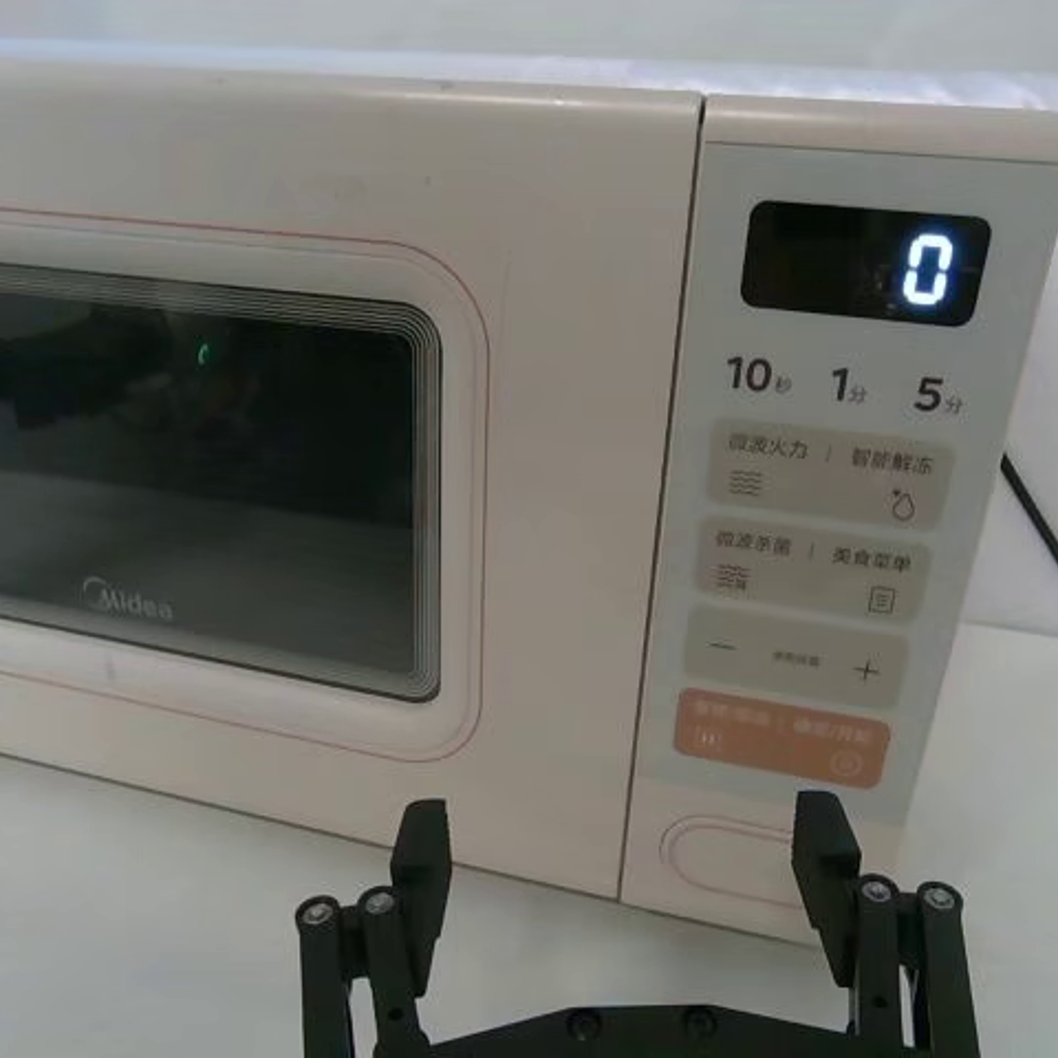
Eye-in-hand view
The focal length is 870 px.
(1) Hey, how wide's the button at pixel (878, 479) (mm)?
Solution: 21 millimetres
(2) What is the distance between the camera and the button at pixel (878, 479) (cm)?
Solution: 21.6 centimetres
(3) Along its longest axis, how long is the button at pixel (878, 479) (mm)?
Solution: 58 millimetres
